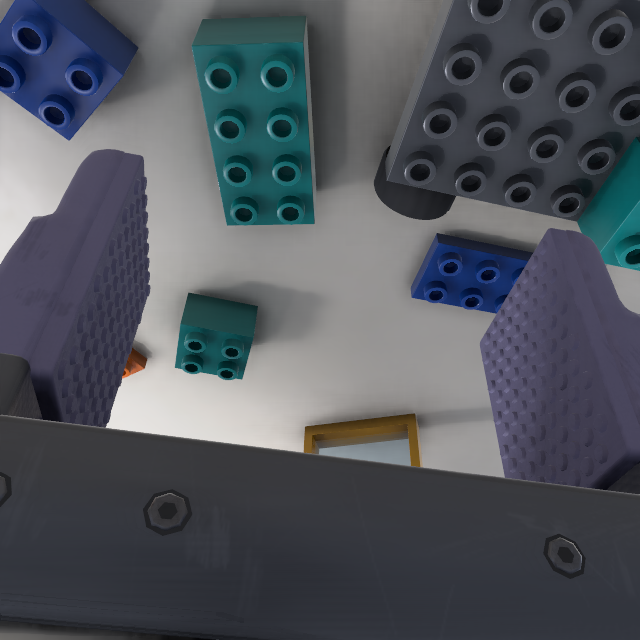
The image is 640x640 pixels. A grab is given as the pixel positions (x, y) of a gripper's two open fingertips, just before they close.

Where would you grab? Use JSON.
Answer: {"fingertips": [[182, 123], [345, 122]]}

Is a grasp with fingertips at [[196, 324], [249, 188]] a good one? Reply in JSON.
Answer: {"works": false, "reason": "blocked"}

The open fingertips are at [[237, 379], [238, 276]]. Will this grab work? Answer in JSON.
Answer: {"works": true}

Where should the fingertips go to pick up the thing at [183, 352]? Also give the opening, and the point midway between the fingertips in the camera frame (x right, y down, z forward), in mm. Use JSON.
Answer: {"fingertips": [[157, 318], [275, 340]], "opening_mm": 55, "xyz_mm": [-47, 5, 276]}

